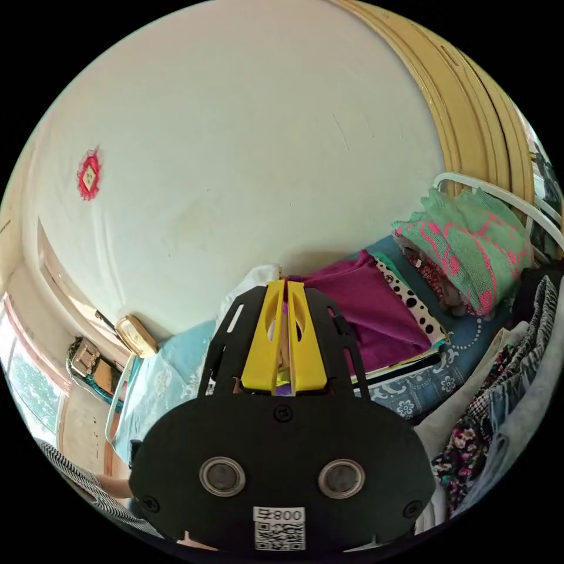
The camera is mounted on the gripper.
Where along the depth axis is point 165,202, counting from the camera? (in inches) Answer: roughly 15 in
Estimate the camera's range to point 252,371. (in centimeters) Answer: roughly 6 cm
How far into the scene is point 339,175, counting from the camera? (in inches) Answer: roughly 15 in
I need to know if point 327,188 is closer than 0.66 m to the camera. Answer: yes
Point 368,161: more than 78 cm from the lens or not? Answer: no
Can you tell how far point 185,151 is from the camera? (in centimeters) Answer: roughly 30 cm
